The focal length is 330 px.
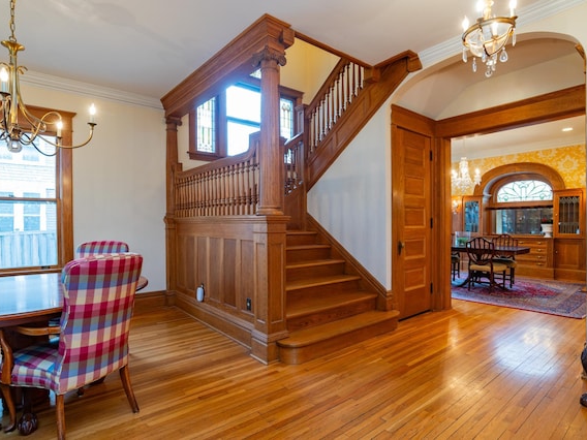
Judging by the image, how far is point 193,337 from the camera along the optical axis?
3.55 m

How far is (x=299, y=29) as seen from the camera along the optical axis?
3022 mm

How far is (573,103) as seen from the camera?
11.3 feet

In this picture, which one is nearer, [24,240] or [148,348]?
[148,348]

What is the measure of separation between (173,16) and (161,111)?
7.36ft

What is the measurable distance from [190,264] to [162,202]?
1.12 metres

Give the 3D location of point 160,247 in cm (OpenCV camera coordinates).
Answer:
(-196, 40, 484)

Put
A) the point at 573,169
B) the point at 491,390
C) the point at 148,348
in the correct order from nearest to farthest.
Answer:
1. the point at 491,390
2. the point at 148,348
3. the point at 573,169

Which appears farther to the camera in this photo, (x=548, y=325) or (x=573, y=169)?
(x=573, y=169)

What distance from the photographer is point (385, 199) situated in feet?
12.5

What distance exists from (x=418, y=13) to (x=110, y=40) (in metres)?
2.86

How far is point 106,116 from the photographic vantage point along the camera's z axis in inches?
173

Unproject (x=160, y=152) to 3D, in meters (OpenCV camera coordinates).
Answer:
(-1.96, -1.00, 4.84)

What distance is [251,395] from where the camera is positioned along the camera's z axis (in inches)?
94.0

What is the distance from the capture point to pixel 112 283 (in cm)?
186

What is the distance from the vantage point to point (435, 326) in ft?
12.8

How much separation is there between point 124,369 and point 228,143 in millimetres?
4025

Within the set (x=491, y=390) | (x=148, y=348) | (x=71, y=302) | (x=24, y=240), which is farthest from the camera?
(x=24, y=240)

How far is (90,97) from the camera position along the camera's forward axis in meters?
4.29

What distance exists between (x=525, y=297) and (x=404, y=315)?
9.03 ft

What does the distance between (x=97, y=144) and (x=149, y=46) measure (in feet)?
5.59

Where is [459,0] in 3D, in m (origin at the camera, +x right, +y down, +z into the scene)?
(1.31, -1.74, 2.61)

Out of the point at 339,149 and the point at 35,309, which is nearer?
the point at 35,309
